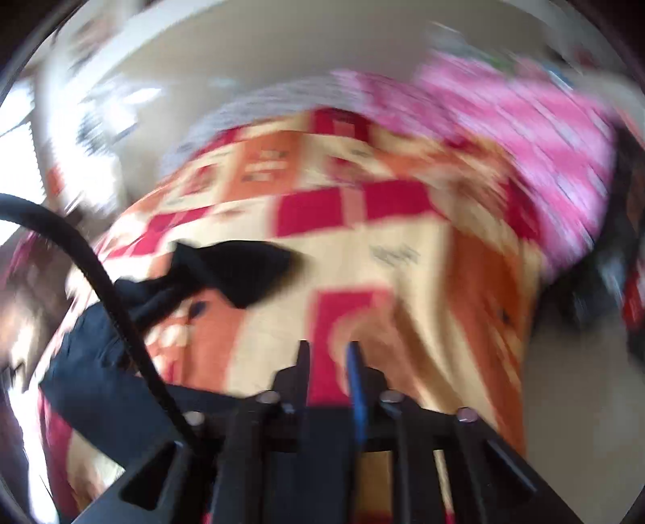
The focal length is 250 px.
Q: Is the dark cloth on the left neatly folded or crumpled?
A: Crumpled, loosely laid out
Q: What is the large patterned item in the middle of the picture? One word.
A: Blanket
Q: What's the depth of the point at pixel <241, 265> in this frame? Measure in mm. Just the number.
A: 322
Q: Estimate depth: the spot at pixel <247, 272>. Measure in mm. Just the number.
A: 320
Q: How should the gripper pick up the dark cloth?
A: Pinch a raised fold and lift gently
